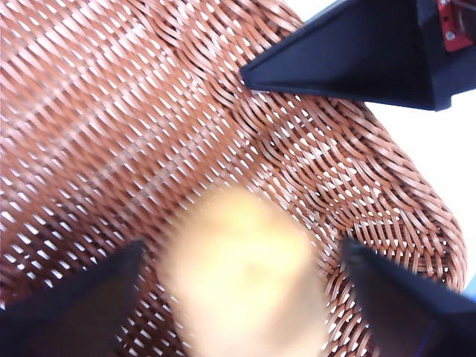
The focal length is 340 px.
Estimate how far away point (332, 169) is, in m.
0.20
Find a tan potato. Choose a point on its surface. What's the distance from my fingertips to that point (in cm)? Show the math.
Where the fingertips would meet: at (243, 247), depth ≈ 13.3 cm
Tan potato: at (243, 282), depth ≈ 17.2 cm
Forward = object depth - fingertip depth = 17.2 - 13.3 = 3.9 cm
Right of the fingertips ≈ 0.0 cm
Down from the fingertips ≈ 2.6 cm
Straight-line distance = √(forward² + right² + down²) = √(3.9² + 0.0² + 2.6²) = 4.7 cm
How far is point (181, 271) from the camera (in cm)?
17.7
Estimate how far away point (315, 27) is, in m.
0.15
